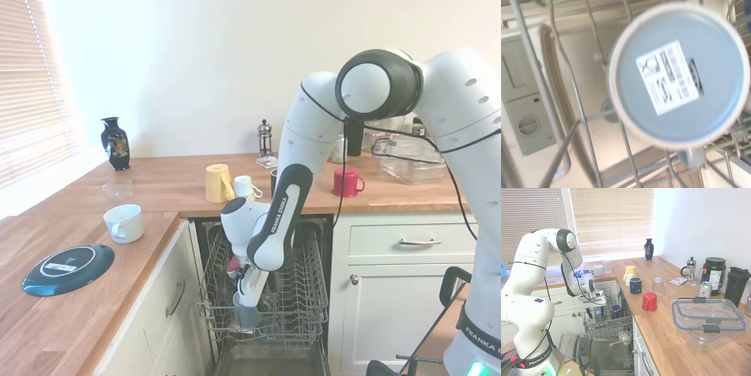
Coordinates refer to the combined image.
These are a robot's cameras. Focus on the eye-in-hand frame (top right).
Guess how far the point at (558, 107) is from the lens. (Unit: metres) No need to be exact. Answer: 0.46
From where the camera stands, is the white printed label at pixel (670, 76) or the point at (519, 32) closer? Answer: white printed label at pixel (670, 76)
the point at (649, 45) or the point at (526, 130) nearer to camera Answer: point at (649, 45)
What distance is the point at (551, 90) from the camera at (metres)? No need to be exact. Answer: 0.45
